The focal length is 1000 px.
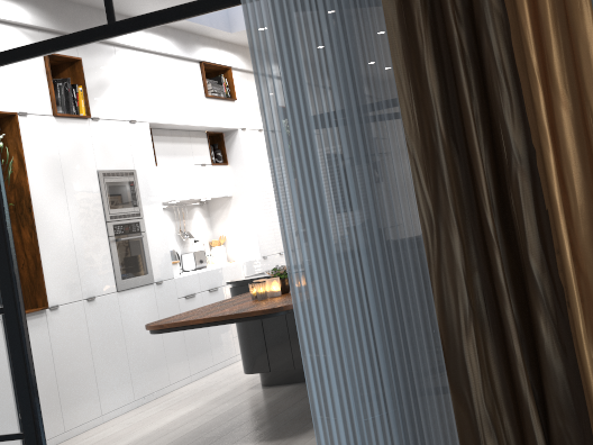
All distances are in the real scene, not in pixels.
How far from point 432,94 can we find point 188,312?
382 centimetres

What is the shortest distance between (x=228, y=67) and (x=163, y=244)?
2.70m

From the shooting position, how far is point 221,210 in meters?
11.1

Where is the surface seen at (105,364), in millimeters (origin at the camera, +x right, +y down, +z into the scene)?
(-1489, 1104, 7871)

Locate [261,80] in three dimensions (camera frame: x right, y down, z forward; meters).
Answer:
(-0.12, -0.49, 3.43)

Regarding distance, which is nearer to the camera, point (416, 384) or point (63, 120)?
point (416, 384)

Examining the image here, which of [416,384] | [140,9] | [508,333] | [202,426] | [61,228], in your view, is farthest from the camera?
[61,228]

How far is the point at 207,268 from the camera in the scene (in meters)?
10.6

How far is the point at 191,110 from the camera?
995cm

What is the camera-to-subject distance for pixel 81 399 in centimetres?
752

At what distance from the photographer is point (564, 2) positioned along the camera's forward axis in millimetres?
3018

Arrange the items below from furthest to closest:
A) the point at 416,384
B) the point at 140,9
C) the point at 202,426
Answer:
the point at 202,426 > the point at 140,9 > the point at 416,384

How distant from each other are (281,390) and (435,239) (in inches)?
192

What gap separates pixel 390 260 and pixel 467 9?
2.81 ft

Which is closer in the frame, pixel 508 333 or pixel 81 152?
pixel 508 333

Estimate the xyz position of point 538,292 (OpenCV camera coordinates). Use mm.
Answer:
(746, 216, 3055)

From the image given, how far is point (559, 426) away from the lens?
120 inches

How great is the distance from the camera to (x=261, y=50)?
11.2ft

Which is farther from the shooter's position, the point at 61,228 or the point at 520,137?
the point at 61,228

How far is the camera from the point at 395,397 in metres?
3.32

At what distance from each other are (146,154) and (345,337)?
19.3 ft

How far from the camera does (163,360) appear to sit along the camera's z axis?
342 inches

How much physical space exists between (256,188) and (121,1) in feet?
23.8
